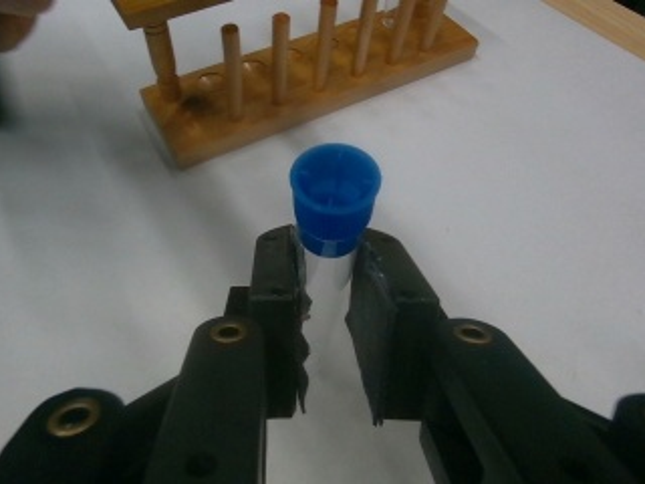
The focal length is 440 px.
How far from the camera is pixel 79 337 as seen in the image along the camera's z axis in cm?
20.2

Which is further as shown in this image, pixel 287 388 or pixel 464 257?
pixel 464 257

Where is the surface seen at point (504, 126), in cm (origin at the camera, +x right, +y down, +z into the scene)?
(12.2, -7.8, 30.8)

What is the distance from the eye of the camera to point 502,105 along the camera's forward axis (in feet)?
1.047

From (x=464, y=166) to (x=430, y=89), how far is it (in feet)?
0.244

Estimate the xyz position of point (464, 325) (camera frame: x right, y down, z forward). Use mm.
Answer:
(23, 14, 75)

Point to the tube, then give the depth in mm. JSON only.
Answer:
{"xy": [335, 206], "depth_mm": 71}

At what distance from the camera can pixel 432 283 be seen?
236 mm

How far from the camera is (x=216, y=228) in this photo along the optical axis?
0.243 m

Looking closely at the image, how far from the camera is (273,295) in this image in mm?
75

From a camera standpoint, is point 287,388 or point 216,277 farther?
point 216,277

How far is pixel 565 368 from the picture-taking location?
21.7 centimetres

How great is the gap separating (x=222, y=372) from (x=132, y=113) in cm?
27.6

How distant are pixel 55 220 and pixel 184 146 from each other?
85 millimetres

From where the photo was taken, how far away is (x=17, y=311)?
206 mm

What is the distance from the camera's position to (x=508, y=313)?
0.755 ft

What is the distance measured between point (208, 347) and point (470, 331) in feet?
0.139
